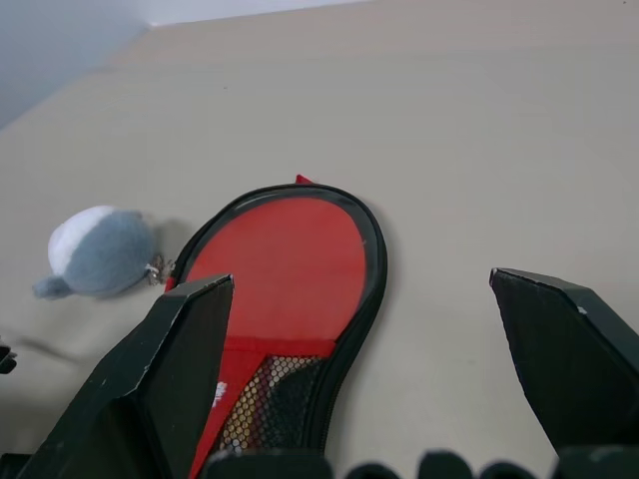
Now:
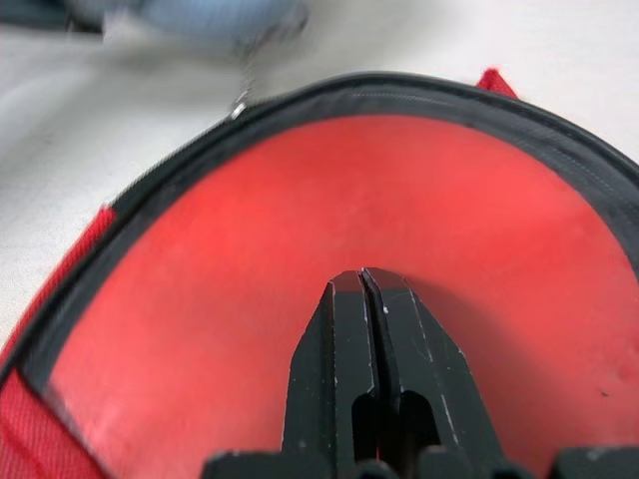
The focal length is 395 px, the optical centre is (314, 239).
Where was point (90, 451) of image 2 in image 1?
out of view
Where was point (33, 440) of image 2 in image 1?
out of view
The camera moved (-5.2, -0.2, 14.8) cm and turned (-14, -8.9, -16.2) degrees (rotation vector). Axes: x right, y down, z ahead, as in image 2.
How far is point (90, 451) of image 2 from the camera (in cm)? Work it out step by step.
Match in image 1: out of view, so can't triangulate
Estimated depth ≈ 9.2 cm
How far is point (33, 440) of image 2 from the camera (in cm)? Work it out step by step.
Match in image 1: out of view, so can't triangulate
Estimated depth ≈ 9.2 cm
